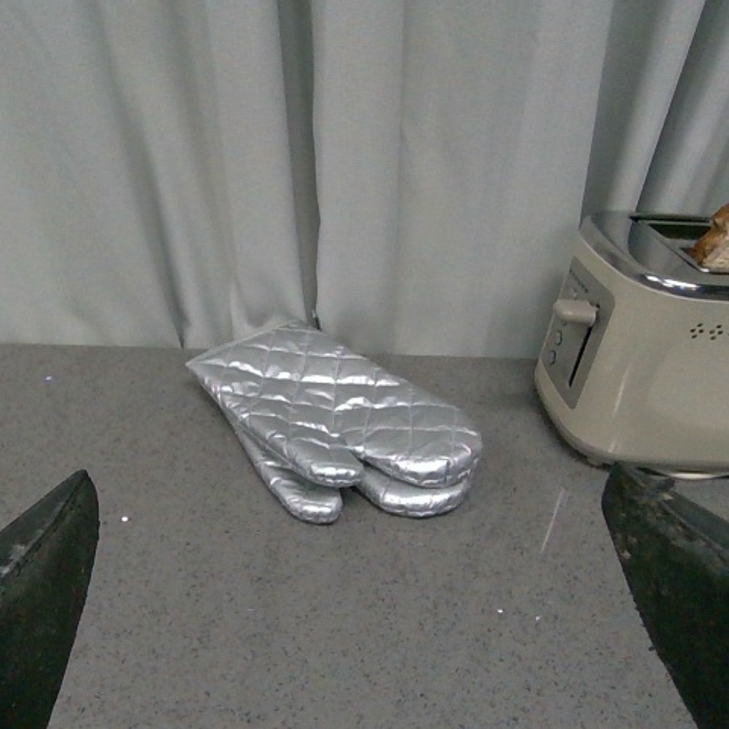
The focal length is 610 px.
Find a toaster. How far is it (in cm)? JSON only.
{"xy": [653, 375], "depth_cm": 46.7}
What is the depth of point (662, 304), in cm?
43.8
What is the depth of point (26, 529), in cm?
8.1
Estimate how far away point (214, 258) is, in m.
0.648
